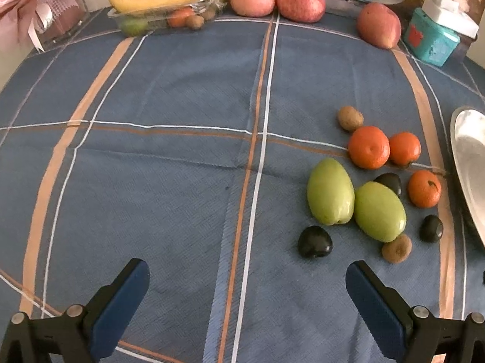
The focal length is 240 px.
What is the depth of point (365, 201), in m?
0.163
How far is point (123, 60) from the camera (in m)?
0.274
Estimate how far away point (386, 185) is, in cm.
18.0
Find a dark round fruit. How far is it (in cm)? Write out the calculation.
Position in the image: (315, 240)
Edge pixels: (314, 225), (314, 257)
Apparent span = 257 - 225 = 32 px
Physical span ≈ 2.3 cm
Distance from the camera = focal length · physical span / apparent span = 240 · 2.3 / 32 = 17.2 cm
